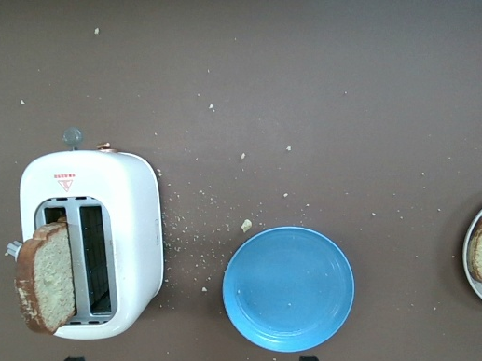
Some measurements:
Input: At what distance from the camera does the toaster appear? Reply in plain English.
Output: 39.6 cm, roughly.
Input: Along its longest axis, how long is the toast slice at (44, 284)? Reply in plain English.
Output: I'd say 10.8 cm.
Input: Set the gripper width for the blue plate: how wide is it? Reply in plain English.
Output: Something like 19.7 cm.
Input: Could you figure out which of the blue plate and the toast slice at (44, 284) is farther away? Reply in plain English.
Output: The blue plate.
